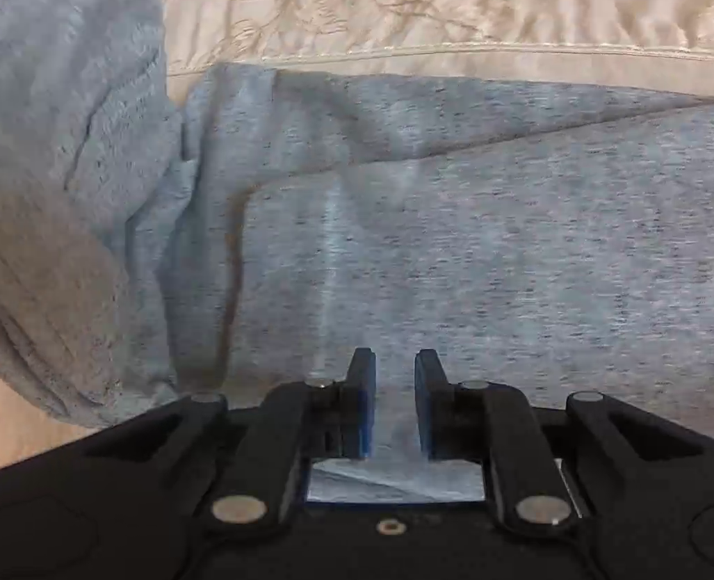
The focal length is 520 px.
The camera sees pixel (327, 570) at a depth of 2.0 inches.
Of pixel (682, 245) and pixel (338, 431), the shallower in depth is pixel (338, 431).
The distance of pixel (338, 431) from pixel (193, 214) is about 8.4 inches.
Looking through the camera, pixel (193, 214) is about 11.2 inches away.
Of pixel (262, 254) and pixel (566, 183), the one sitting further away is pixel (262, 254).
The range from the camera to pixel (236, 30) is 14.3 inches.
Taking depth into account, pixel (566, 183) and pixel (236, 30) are 11.5 inches apart.
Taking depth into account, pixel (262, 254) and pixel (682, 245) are 7.3 inches apart.
